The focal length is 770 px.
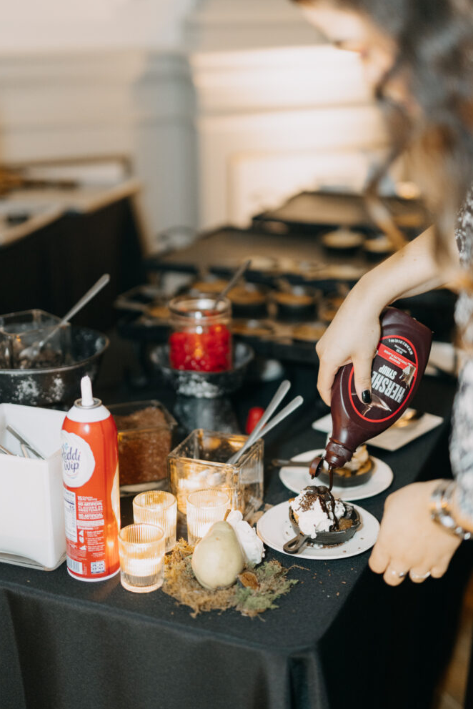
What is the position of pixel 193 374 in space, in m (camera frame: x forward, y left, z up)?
(1.51, 0.08, -0.04)

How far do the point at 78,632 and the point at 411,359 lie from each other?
0.61 metres

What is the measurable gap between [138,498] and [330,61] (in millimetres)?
3390

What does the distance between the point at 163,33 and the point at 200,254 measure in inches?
75.5

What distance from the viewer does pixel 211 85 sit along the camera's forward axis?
153 inches

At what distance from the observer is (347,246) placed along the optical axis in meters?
2.71

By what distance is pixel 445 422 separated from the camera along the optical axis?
1638 mm

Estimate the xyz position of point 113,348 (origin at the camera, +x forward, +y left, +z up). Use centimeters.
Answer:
(213, 34, 2)

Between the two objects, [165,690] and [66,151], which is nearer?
[165,690]

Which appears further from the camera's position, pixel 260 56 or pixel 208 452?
pixel 260 56

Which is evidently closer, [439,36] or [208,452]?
[439,36]

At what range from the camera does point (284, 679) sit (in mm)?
939

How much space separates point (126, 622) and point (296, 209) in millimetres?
2420

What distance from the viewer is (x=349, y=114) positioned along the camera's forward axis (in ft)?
13.7

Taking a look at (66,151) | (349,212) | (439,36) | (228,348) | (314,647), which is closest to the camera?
(439,36)

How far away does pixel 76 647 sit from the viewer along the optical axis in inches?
41.3

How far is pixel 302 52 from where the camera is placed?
393 cm

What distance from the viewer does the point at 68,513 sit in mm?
1031

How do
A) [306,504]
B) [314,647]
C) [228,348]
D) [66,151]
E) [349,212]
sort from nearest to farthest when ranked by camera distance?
[314,647] < [306,504] < [228,348] < [349,212] < [66,151]

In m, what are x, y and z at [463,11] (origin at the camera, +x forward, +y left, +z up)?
(0.77, -0.23, 0.34)

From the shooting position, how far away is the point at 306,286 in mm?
2304

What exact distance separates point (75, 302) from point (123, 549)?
2.31m

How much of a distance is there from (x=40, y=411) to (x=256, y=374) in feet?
2.45
